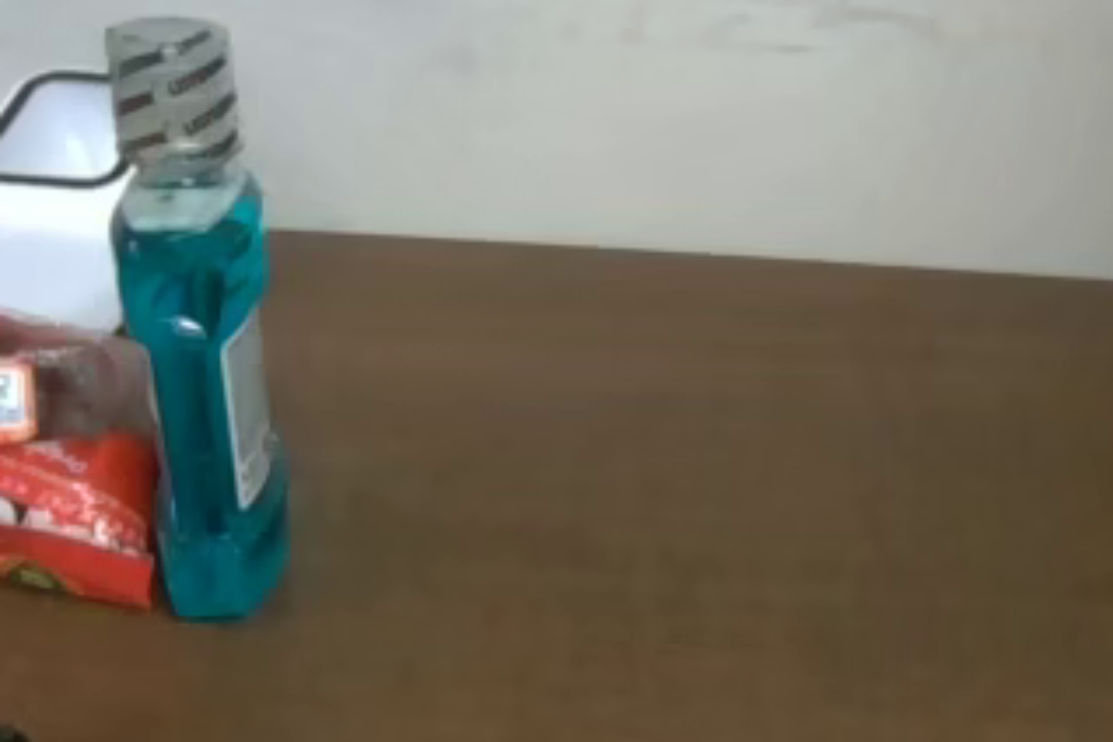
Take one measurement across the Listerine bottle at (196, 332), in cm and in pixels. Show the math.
Actual size ≈ 17.6 cm
Edges: (168, 20), (223, 613)
Size in the image = √((223 − 168)² + (613 − 20)²) = 596 px
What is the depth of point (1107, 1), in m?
0.565
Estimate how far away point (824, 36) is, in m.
0.578
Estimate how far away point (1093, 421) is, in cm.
49.9
